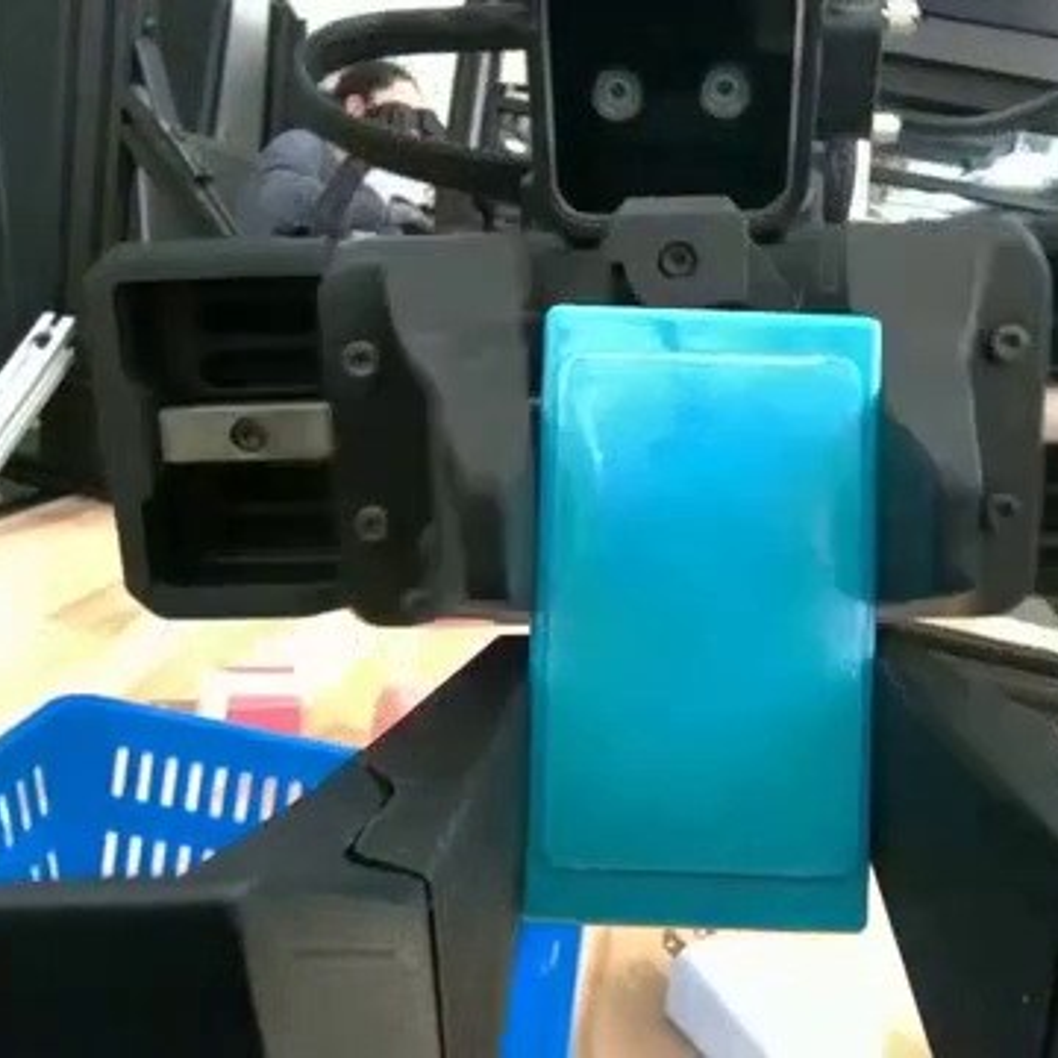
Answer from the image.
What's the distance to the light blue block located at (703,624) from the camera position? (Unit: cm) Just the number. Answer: 9.4
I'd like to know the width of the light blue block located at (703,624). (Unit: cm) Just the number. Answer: 3.3
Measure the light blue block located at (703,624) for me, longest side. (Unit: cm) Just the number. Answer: 6.0
